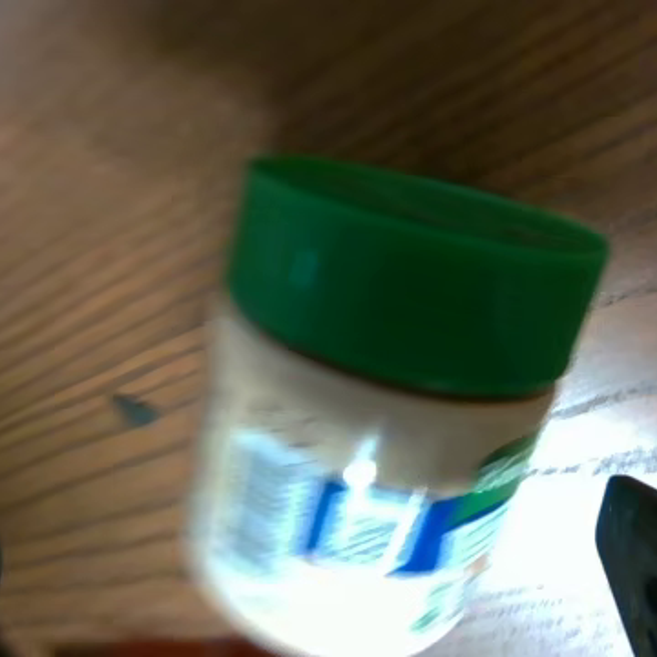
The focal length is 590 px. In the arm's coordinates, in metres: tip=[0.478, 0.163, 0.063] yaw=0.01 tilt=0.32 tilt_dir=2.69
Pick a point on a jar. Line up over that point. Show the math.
Jar: at (398, 365)
Going straight down, the gripper lands at: (281, 543)
Error right in the image ≈ 0.016 m
Error up in the image ≈ 0.031 m
Image right, in the arm's axes = (cos(yaw), sin(yaw)) = (cos(0.01), sin(0.01)) = (1.000, 0.010)
Image up, in the arm's axes = (-sin(yaw), cos(yaw)) = (-0.010, 1.000)
Move = error right * image right + error up * image up = 0.016 * (1.000, 0.010) + 0.031 * (-0.010, 1.000) = (0.016, 0.031) m
Target = tip + move = (0.478, 0.163) + (0.016, 0.031) = (0.494, 0.194) m
Distance to move = sqrt(0.016^2 + 0.031^2) = 0.035 m
Lined up already (within 0.02 m)? 0.035 >= 0.02, so no
